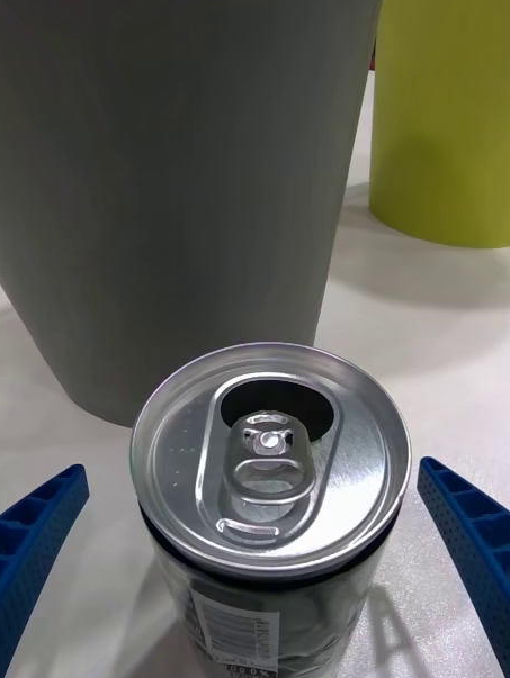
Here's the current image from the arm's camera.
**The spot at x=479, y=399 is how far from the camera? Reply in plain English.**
Somewhere near 223 mm.

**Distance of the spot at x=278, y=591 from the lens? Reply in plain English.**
Roughly 68 mm.

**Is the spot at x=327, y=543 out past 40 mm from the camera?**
Yes.

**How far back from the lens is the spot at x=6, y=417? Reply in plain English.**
The camera is 222 mm from the spot at x=6, y=417.

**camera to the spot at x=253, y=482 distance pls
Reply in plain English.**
The camera is 78 mm from the spot at x=253, y=482.

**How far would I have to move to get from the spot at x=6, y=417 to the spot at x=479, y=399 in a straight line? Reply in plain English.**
240 mm or so.

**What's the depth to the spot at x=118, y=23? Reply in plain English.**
Roughly 99 mm.

